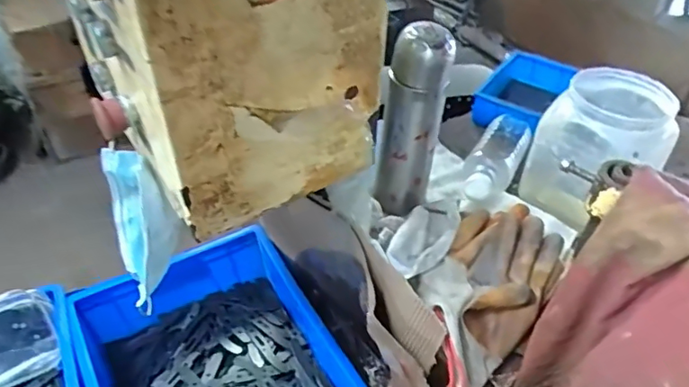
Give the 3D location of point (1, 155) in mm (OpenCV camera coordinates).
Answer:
(-1260, -140, 2007)

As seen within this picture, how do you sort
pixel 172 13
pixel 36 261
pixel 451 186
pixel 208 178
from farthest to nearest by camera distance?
pixel 36 261 > pixel 451 186 > pixel 208 178 > pixel 172 13

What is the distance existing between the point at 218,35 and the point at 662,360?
1.296 ft

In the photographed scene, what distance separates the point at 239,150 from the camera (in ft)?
1.467

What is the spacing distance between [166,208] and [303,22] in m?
0.231

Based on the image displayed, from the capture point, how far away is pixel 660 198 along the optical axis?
1.389ft

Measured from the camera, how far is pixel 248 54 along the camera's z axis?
0.399 metres

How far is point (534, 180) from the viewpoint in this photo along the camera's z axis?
756 mm

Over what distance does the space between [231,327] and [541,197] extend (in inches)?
19.56

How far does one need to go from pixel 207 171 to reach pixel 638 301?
1.172ft

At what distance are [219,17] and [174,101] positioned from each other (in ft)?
0.230

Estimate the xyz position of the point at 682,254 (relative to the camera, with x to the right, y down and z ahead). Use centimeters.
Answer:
(25.4, 4.6, 41.1)

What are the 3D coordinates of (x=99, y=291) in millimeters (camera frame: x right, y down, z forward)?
(-349, 139, 779)

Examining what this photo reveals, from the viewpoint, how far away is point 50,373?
76.0 cm

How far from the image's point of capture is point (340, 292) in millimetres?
725

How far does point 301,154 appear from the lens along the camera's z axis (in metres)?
0.490

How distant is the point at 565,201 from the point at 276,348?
0.466m

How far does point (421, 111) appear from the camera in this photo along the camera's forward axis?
59.8cm

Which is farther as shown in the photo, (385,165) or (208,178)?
(385,165)

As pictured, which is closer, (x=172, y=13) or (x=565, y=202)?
(x=172, y=13)

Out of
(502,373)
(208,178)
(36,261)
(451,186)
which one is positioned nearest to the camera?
(208,178)

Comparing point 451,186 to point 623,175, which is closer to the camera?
point 623,175

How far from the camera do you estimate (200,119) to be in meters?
0.411
